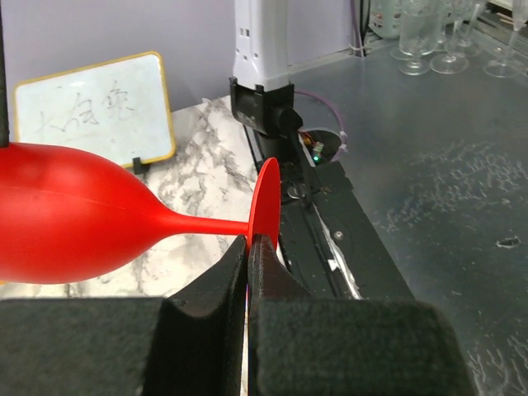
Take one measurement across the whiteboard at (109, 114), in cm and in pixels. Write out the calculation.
Actual span ≈ 29.9 cm
Edge pixels: (15, 134), (168, 103)
Span in the image = √((168 − 15)² + (134 − 103)²) = 156 px
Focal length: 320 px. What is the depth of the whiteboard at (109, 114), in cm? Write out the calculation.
Distance = focal length × actual span ÷ span in the image = 320 × 29.9 ÷ 156 = 61.3 cm
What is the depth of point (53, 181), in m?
0.15
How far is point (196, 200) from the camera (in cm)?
52.2
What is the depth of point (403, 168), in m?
0.48
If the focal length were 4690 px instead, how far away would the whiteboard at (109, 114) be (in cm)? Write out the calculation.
Distance = focal length × actual span ÷ span in the image = 4690 × 29.9 ÷ 156 = 898.9 cm
